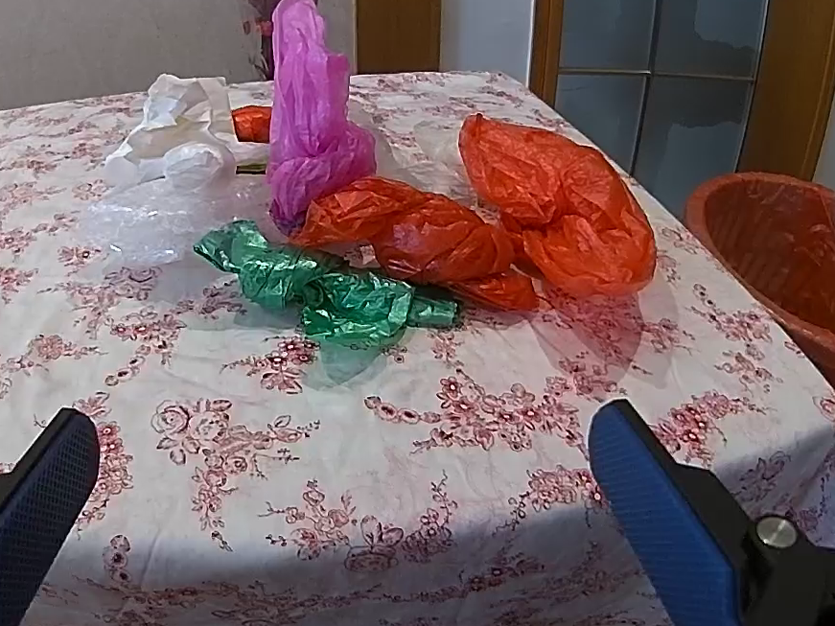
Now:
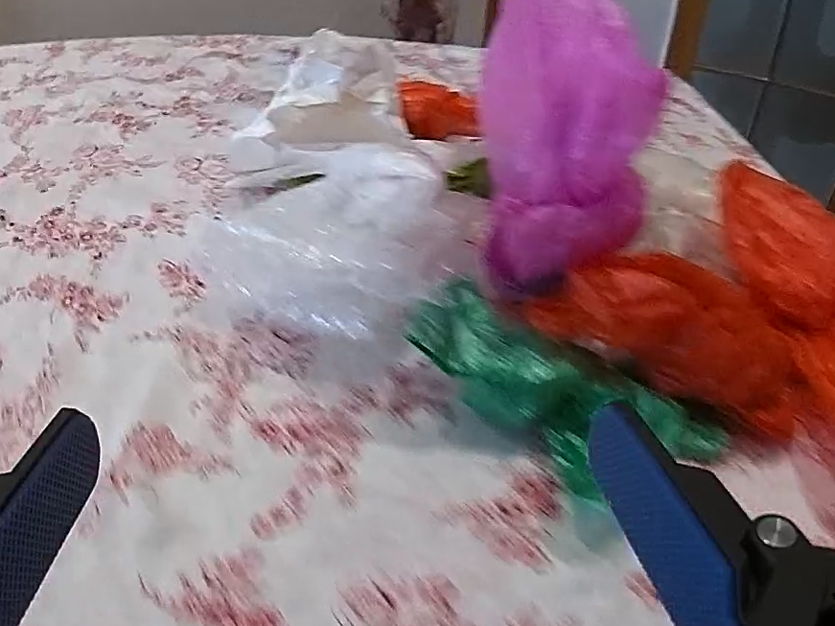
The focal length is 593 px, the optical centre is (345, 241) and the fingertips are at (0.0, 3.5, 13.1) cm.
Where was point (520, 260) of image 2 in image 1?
[283, 202]
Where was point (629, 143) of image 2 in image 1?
[326, 107]
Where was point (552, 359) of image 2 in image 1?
[301, 259]
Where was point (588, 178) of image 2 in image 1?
[311, 136]
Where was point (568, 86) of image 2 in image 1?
[290, 80]
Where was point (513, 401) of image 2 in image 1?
[265, 285]
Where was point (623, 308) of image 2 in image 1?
[341, 216]
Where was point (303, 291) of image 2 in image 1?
[138, 238]
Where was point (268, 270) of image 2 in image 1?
[117, 229]
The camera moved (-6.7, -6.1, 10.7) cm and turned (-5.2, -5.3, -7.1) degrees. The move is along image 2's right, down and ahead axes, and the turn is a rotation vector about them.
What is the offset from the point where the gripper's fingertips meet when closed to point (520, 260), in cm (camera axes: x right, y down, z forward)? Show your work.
In image 1: (283, 202)
Lens distortion: small
With the camera's turn undone = (283, 202) rotated by (5.2, 5.3, 7.1) degrees = (346, 144)
Parallax in x = 346 - 520 = -174 px
Pixels from centre = 346 - 345 = 1 px
Depth = (focal length * move right - pixels from centre * move ahead) / parallax = (593 * (-6.7) - 1 * 10.7) / (-174) = (-3973.1 - 10.7) / (-174) = -3983.8 / (-174) = 22.9 cm
Right of the camera: about 6.9 cm
Down from the camera: about 0.8 cm
From the fingertips = (right, down, depth) - fingertips = (6.9, 0.8, 22.9) - (0.0, 3.5, 13.1) = (6.9, -2.7, 9.8) cm
If I closed now, would that point be between the fingertips? no
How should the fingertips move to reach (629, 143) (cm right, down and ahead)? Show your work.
In image 1: (326, 107)
Lens distortion: too large to triangulate
Depth by eye: about 17.9 cm
Right of the camera: about 9.4 cm
Down from the camera: about -3.3 cm
From the fingertips = (right, down, depth) - fingertips = (9.4, -3.3, 17.9) - (0.0, 3.5, 13.1) = (9.4, -6.8, 4.8) cm
If I closed now, would that point be between the fingertips? no
